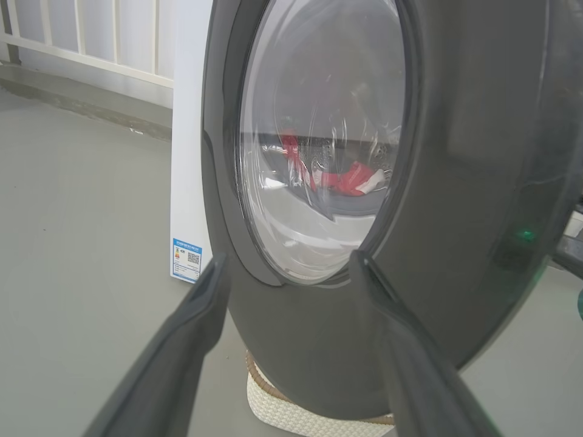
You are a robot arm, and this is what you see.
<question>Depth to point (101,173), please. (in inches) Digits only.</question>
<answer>36.8</answer>
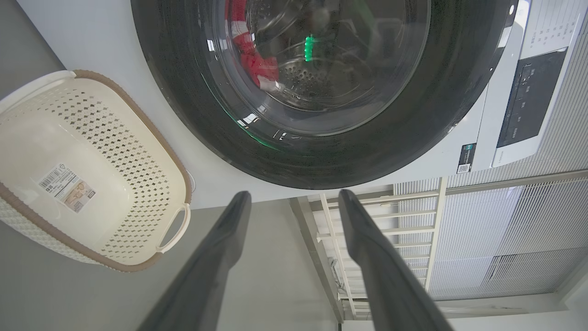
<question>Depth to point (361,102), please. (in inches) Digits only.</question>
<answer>14.8</answer>
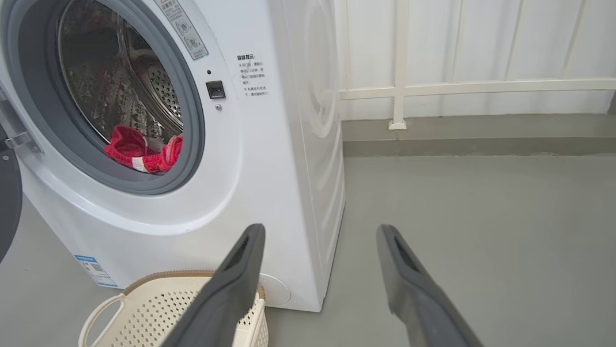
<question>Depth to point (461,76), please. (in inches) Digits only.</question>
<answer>42.2</answer>
